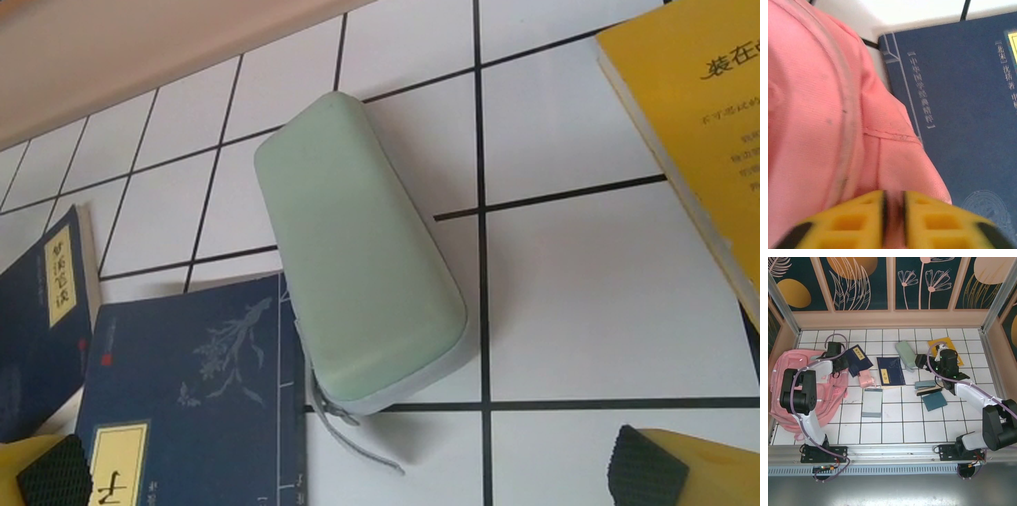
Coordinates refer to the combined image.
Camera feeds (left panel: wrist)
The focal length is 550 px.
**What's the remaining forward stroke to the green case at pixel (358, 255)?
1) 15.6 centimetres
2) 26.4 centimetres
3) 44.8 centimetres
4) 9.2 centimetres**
1

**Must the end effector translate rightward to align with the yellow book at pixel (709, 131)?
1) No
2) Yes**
2

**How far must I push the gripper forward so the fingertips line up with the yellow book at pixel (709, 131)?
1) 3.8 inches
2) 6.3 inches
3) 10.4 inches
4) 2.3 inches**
2

